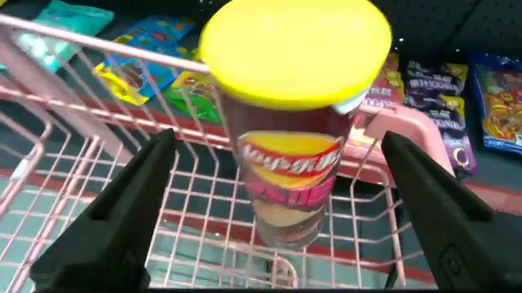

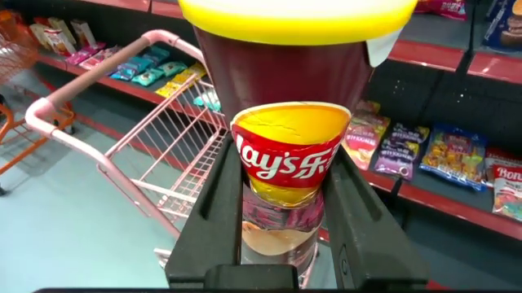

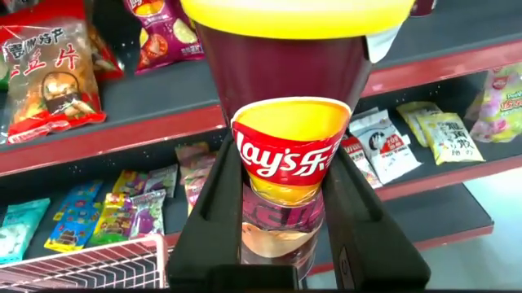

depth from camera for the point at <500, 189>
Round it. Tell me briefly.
About 49 inches.
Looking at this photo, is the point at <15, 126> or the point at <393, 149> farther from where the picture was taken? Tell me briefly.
That's the point at <393, 149>.
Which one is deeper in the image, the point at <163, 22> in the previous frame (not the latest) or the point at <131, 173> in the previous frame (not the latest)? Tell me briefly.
My answer is the point at <131, 173> in the previous frame (not the latest).
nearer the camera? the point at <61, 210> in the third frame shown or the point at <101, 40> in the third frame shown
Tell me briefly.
The nearer one is the point at <101, 40> in the third frame shown.
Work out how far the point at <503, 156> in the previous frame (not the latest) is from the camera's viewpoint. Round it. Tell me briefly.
Its depth is about 33 inches.
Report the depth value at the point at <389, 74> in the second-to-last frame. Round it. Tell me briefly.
It's roughly 35 inches from the lens.
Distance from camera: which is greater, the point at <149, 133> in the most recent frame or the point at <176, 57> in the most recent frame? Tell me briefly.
Probably the point at <176, 57> in the most recent frame.
